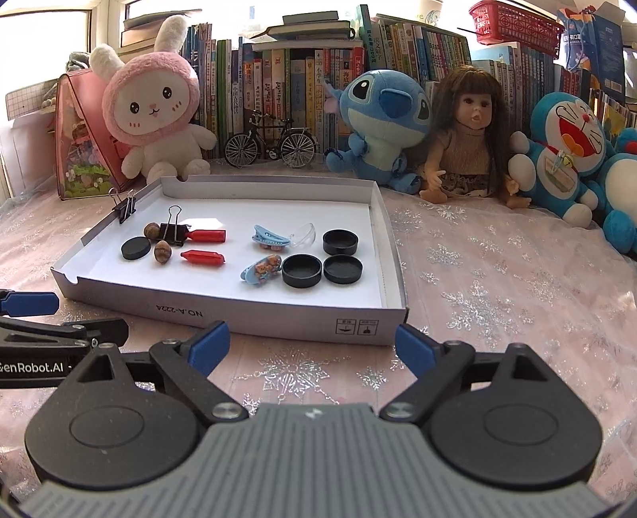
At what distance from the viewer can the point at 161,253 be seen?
0.25 metres

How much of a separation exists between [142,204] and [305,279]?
25.4 cm

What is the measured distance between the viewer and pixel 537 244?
30.5cm

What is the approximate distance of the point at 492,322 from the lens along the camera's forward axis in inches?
8.12

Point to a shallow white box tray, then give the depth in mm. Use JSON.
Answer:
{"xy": [247, 315], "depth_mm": 183}

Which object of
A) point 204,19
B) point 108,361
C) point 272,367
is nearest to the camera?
point 108,361

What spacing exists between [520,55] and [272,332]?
2.177 feet

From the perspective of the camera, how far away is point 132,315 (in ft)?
0.66

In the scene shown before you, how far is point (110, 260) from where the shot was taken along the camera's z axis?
0.26m

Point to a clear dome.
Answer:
(303, 235)

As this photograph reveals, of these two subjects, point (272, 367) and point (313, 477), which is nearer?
point (313, 477)

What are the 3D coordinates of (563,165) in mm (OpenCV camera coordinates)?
(429, -152, 361)

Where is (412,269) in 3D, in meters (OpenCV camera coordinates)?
(0.091, 0.015, 0.266)

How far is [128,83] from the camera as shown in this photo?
1.039 ft

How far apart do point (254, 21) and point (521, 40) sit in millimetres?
638

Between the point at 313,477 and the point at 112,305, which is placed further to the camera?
the point at 112,305

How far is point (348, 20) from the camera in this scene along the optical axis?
1.311 feet

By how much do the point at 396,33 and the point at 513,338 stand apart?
0.56 m

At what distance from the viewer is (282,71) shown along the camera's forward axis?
0.48m
